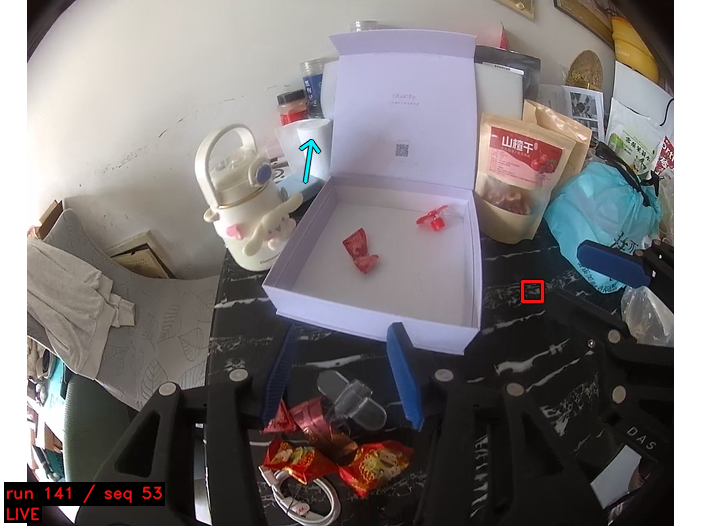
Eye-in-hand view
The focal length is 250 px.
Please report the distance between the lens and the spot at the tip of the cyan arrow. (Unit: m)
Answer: 0.366 meters
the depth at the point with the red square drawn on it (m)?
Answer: 0.251 meters
